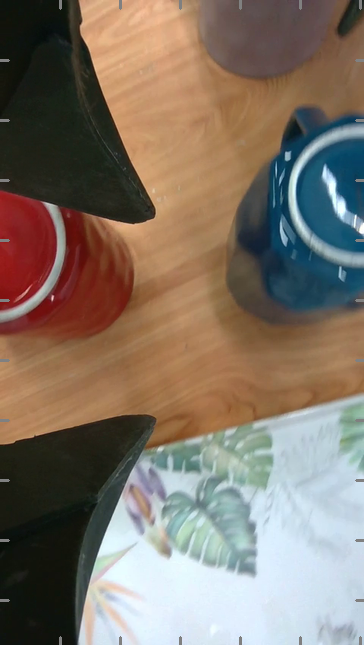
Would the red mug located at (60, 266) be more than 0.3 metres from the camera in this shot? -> no
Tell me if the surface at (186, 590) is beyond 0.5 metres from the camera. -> no
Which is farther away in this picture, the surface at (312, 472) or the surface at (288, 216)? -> That's the surface at (312, 472).
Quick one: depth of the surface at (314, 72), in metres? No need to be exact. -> The surface at (314, 72) sits about 0.22 metres away.
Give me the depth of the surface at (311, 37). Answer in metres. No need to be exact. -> The depth is 0.21 metres.
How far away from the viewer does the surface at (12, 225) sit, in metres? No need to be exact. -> 0.15 metres.
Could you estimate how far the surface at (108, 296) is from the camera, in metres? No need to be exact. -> 0.19 metres, roughly.
